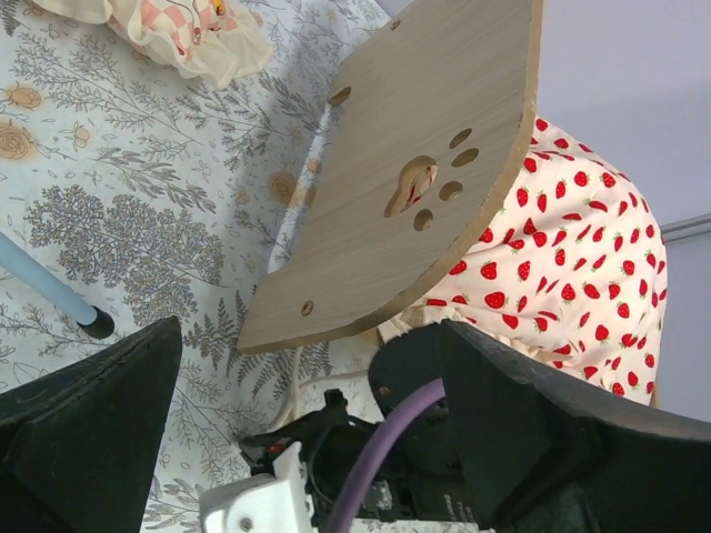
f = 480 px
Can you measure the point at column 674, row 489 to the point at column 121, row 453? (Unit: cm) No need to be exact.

Around 10 centimeters.

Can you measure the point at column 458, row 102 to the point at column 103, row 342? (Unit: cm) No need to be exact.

Around 31 centimeters.

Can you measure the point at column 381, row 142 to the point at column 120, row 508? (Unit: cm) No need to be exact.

Around 35 centimeters.

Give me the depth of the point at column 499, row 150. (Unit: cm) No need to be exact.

Around 28 centimeters.

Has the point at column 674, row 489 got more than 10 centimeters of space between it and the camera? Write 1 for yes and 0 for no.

0

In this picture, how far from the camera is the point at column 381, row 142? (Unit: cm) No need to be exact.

Around 40 centimeters.

